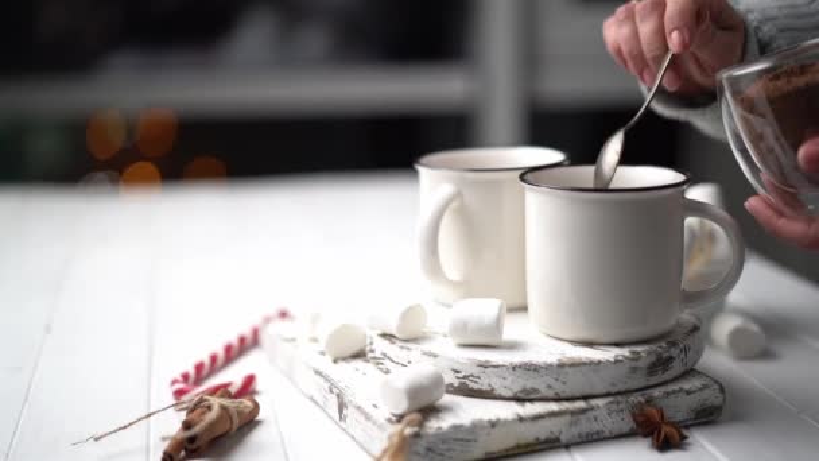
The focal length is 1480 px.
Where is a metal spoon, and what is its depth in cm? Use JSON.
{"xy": [618, 136], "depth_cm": 79.4}
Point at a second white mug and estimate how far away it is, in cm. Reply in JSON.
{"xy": [476, 221], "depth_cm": 79.3}
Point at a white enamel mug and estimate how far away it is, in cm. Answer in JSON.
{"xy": [614, 252], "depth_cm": 72.2}
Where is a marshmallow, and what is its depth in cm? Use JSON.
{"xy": [411, 388], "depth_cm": 69.9}
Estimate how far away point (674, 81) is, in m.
0.87
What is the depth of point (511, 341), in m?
0.75
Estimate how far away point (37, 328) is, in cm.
90.9
